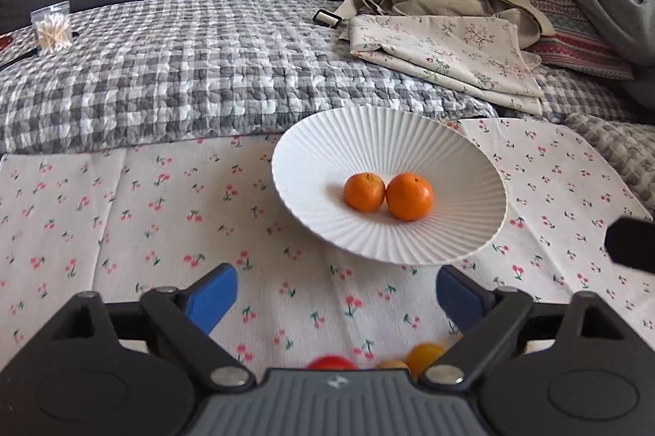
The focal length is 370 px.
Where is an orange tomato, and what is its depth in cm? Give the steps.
Location: (410, 195)
Edge pixels: (405, 172), (414, 219)
Apparent size = √((414 − 405)² + (219 − 172)²) = 48 px
Real size ≈ 4.2 cm
Depth = focal length × real size ÷ apparent size = 370 × 4.2 ÷ 48 = 32.4 cm
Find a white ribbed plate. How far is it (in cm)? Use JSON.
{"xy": [334, 145], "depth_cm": 36.5}
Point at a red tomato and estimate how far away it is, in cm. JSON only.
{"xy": [329, 361], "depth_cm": 19.6}
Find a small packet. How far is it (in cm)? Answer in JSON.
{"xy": [51, 23], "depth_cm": 40.2}
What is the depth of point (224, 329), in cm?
22.9
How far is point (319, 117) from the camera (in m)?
0.372
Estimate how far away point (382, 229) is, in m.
0.300
